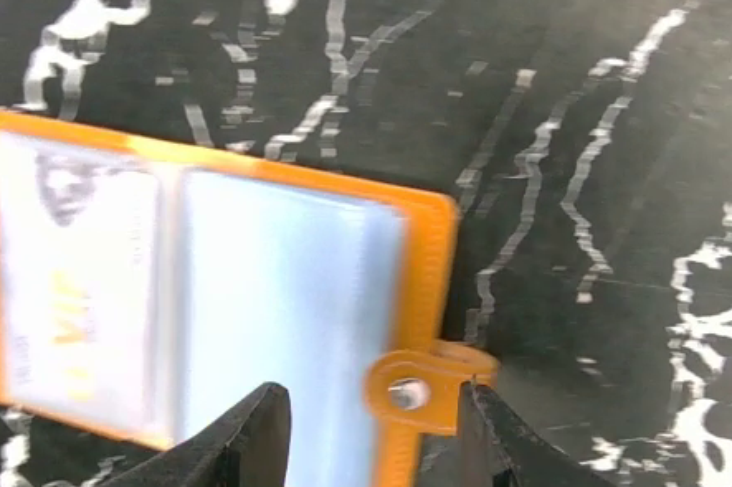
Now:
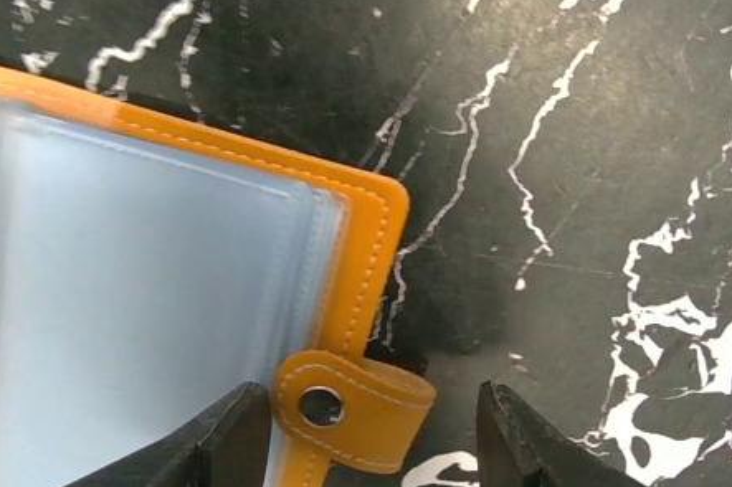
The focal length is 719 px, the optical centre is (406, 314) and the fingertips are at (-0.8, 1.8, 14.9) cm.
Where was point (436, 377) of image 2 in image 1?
[518, 376]
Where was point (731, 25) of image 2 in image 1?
out of view
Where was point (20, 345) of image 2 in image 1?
[199, 333]
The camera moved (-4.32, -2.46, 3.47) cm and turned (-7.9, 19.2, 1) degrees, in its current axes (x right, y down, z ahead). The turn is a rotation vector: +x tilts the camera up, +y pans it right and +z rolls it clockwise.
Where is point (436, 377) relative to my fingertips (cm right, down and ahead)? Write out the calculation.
Match in image 1: (518, 376)
Lens distortion: small
Without the rotation = (518, 376) rotated by (7.9, -19.2, -1) degrees = (275, 276)
Shift in x = 275 − 436 = -161 px
Pixels from centre = 275 − 406 = -131 px
Depth = (focal length × move right − pixels from centre × move ahead) / shift = (719 × (-4.32) − (-131) × 3.47) / (-161) = (-3106.08 − (-454.57)) / (-161) = -2651.51 / (-161) = 16.5 cm
Right of the camera = (x − centre x) × depth / focal length = (436 − 406) × 16.5 / 719 = 0.7 cm
Down from the camera = (y − centre y) × depth / focal length = (377 − 314) × 16.5 / 719 = 1.4 cm
Offset = (right, down, depth) − fingertips = (0.7, 1.4, 16.5) − (-0.8, 1.8, 14.9) = (1.5, -0.4, 1.6) cm
Would closing now pinch that exact spot? maybe
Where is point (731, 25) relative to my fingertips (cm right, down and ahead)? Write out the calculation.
Match in image 1: out of view, so can't triangulate
Depth by eye ≈ 13.7 cm
Right of the camera = (x − centre x) × depth / focal length = (731 − 406) × 13.7 / 719 = 6.2 cm
Down from the camera = (y − centre y) × depth / focal length = (25 − 314) × 13.7 / 719 = -5.5 cm
Offset = (right, down, depth) − fingertips = (6.2, -5.5, 13.7) − (-0.8, 1.8, 14.9) = (7.0, -7.3, -1.2) cm
Would closing now pinch that exact spot? no
